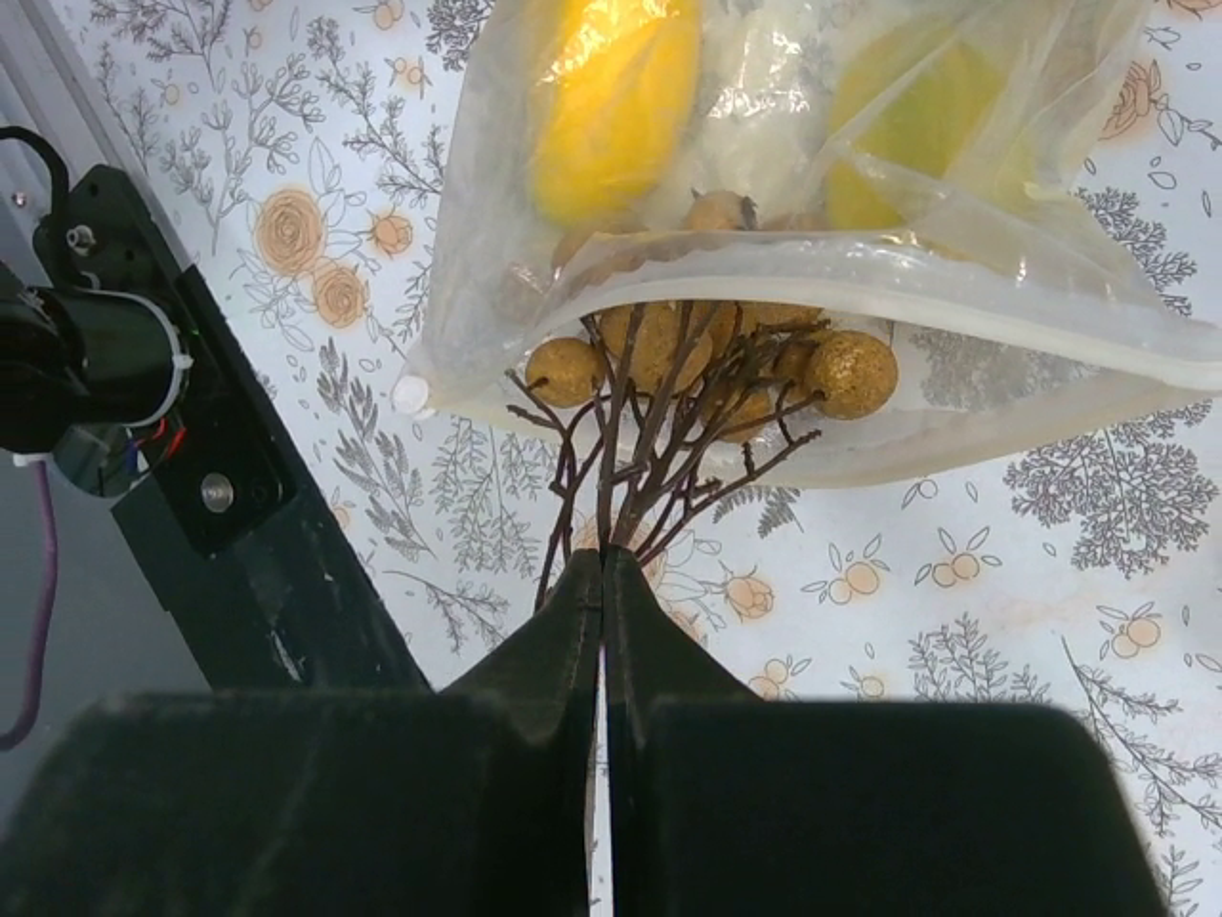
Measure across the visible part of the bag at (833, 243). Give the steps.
Actual size ≈ 25.2 cm
Endpoints: (436, 243), (1116, 243)
Apparent size = 1116 - 436 = 680 px
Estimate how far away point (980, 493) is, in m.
0.270
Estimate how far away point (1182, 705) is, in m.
0.257
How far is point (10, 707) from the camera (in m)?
0.444
